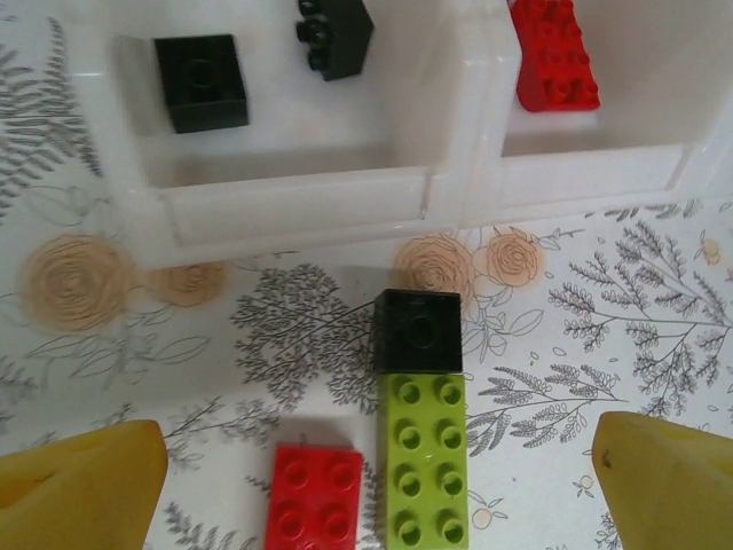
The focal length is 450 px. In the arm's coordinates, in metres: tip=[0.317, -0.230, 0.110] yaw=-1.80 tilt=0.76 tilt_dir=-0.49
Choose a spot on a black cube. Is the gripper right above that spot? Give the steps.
Black cube: pixel (420, 330)
Where the gripper would land: (324, 422)
Gap right in the picture ≈ 0.035 m
Gap up in the picture ≈ 0.034 m
Picture right, in the arm's axes = (cos(yaw), sin(yaw)) = (cos(-1.80), sin(-1.80)) = (-0.227, -0.974)
Picture up, in the arm's axes = (-sin(yaw), cos(yaw)) = (0.974, -0.227)
Move = gap right × picture right + gap up × picture up = 0.035 × (-0.227, -0.974) + 0.034 × (0.974, -0.227) = (0.025, -0.042) m
New position = tip + move = (0.317, -0.230) + (0.025, -0.042) = (0.342, -0.272) m
Distance to move = √(0.025² + (-0.042)²) = 0.049 m
Lined up (within 0.02 m)? 0.049 ≥ 0.02, so no
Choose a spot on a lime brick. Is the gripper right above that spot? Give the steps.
Lime brick: pixel (423, 460)
Where the gripper would land: (324, 422)
Gap right in the picture ≈ 0.035 m
Gap up in the picture ≈ -0.013 m
Picture right, in the arm's axes = (cos(yaw), sin(yaw)) = (cos(-1.80), sin(-1.80)) = (-0.227, -0.974)
Picture up, in the arm's axes = (-sin(yaw), cos(yaw)) = (0.974, -0.227)
Move = gap right × picture right + gap up × picture up = 0.035 × (-0.227, -0.974) + (-0.013) × (0.974, -0.227) = (-0.021, -0.031) m
New position = tip + move = (0.317, -0.230) + (-0.021, -0.031) = (0.296, -0.261) m
Distance to move = √((-0.021)² + (-0.031)²) = 0.037 m
Lined up (within 0.02 m)? 0.037 ≥ 0.02, so no
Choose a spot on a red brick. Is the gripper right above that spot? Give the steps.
Red brick: pixel (315, 499)
Where the gripper would land: (324, 422)
Gap right in the picture ≈ -0.005 m
Gap up in the picture ≈ -0.025 m
Picture right, in the arm's axes = (cos(yaw), sin(yaw)) = (cos(-1.80), sin(-1.80)) = (-0.227, -0.974)
Picture up, in the arm's axes = (-sin(yaw), cos(yaw)) = (0.974, -0.227)
Move = gap right × picture right + gap up × picture up = -0.005 × (-0.227, -0.974) + (-0.025) × (0.974, -0.227) = (-0.023, 0.011) m
New position = tip + move = (0.317, -0.230) + (-0.023, 0.011) = (0.294, -0.219) m
Distance to move = √((-0.023)² + 0.011²) = 0.025 m
Lined up (within 0.02 m)? 0.025 ≥ 0.02, so no
